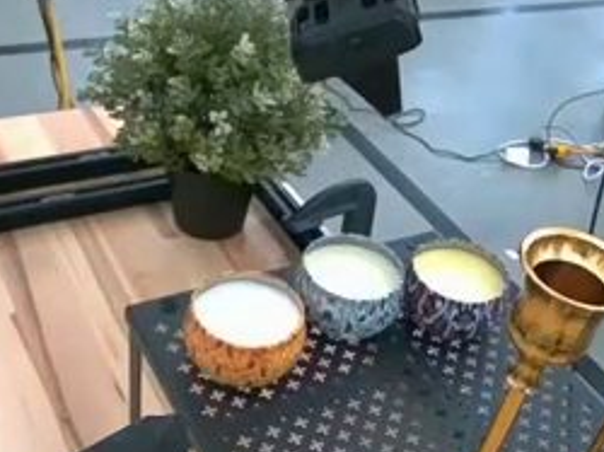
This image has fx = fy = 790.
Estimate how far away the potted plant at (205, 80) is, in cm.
58.2
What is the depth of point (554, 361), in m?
0.216
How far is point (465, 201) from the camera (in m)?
2.366
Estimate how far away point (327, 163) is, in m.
2.403
